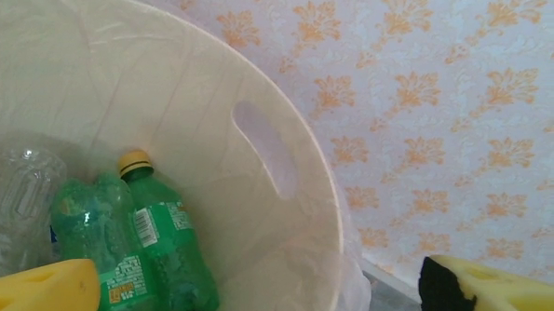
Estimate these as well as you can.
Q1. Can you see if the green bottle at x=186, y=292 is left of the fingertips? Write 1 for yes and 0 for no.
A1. 1

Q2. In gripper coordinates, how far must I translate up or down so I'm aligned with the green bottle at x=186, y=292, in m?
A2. It's 0.162 m down.

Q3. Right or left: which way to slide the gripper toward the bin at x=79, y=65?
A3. That's left.

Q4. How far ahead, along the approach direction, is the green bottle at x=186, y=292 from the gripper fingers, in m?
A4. Around 0.138 m forward.

